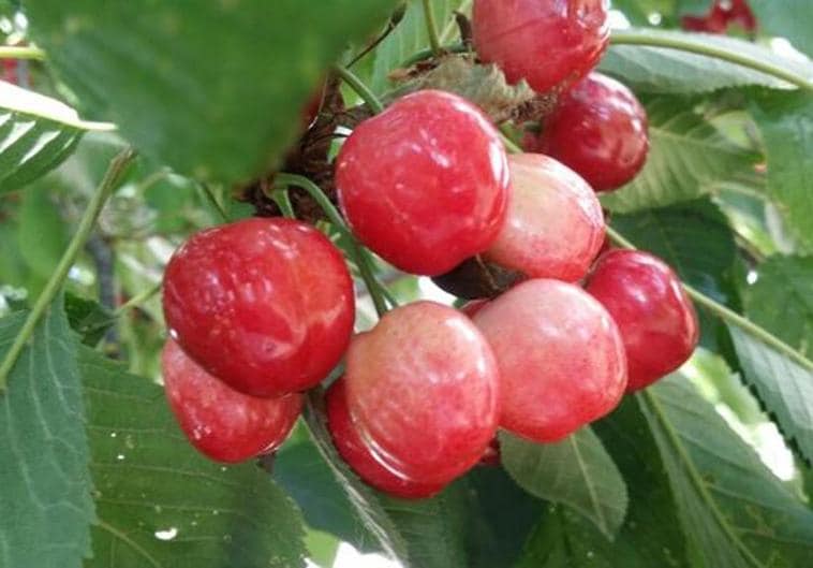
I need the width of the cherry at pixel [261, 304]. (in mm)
About 21 millimetres.
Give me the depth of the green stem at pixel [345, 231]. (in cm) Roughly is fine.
About 23 centimetres.
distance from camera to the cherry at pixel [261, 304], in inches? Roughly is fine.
About 8 inches.
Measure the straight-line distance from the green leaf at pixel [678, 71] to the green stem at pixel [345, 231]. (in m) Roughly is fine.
About 0.11 metres.
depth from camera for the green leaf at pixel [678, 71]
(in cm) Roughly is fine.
About 33 centimetres.
